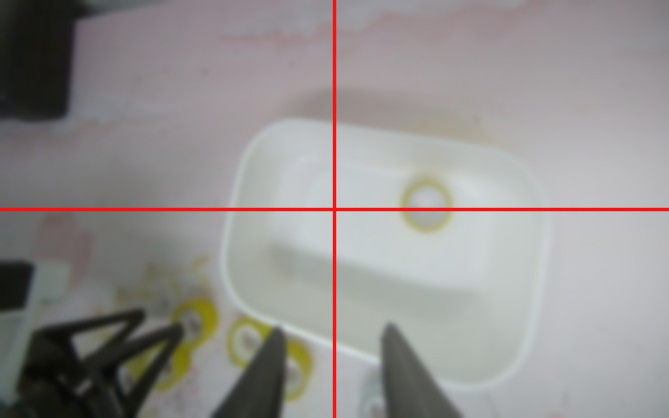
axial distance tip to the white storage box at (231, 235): 127 mm
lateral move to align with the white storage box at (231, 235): left 97 mm
